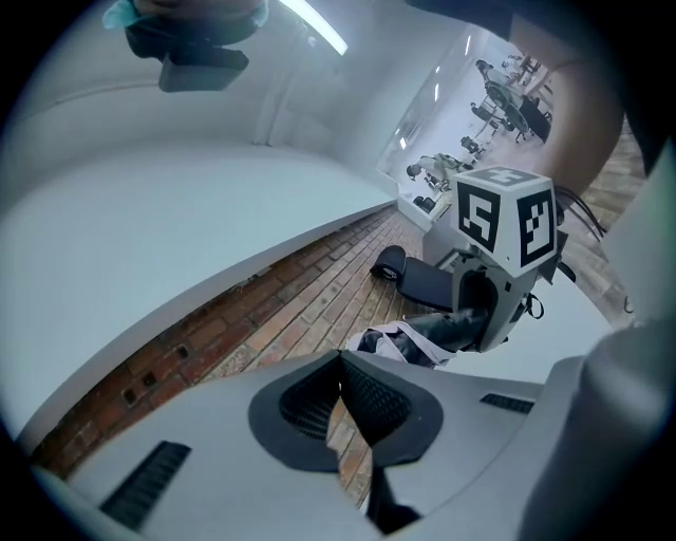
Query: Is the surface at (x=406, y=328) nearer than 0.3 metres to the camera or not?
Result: yes
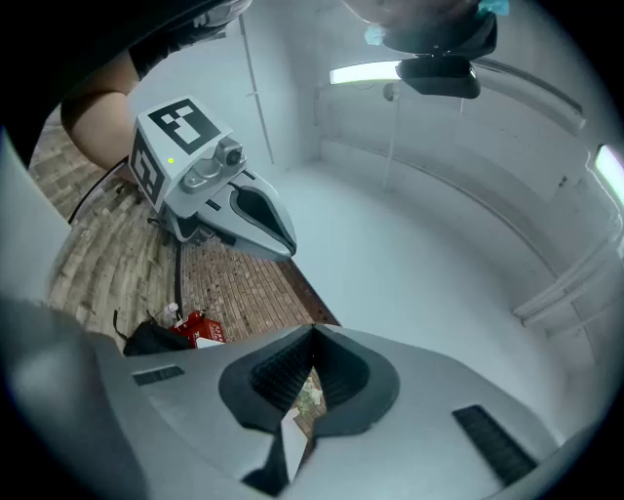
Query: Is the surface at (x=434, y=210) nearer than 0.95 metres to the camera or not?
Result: no
